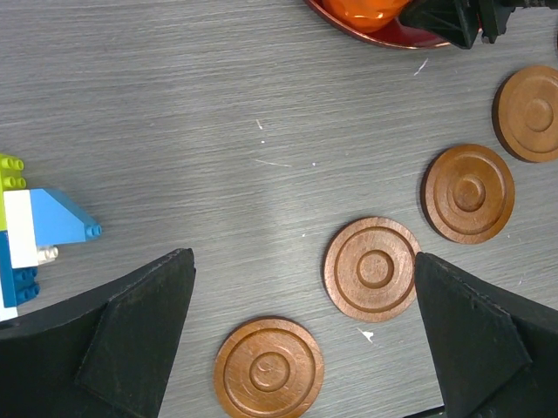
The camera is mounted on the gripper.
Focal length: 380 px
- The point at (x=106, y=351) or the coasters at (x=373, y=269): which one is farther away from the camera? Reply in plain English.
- The farther one is the coasters at (x=373, y=269).
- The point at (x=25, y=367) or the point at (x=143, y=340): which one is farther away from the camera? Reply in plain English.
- The farther one is the point at (x=143, y=340).
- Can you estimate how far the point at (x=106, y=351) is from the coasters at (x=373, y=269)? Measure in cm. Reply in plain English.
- About 33.0 cm, straight-line.
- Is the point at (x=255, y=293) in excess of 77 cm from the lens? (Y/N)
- N
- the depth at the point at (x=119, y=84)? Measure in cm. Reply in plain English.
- Roughly 36.3 cm from the viewpoint.
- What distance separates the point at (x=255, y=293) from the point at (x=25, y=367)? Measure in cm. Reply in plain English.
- Somewhere around 32.1 cm.
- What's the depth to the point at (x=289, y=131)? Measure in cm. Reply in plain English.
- The depth is 38.1 cm.
